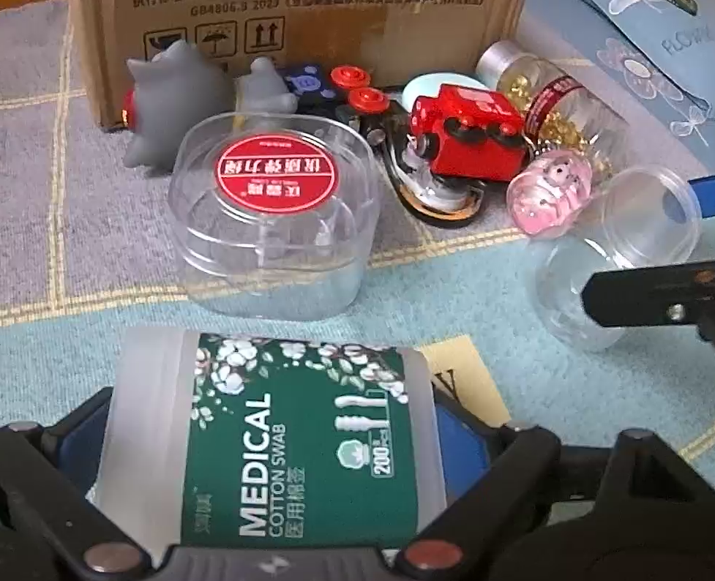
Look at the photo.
how far is pixel (347, 311) from pixel (28, 500) in real life
A rough figure will do. Answer: 149 mm.
So which is further, pixel (28, 500) or pixel (271, 513)? Answer: Pixel (271, 513).
hey which is further back, pixel (315, 33) or pixel (222, 410) Answer: Pixel (315, 33).
Length of the straight line joining pixel (526, 251) and pixel (222, 410)? A rough figure will do. Answer: 171 mm.
From the camera, how far is pixel (347, 311)? A rough figure will do. Answer: 206 mm.
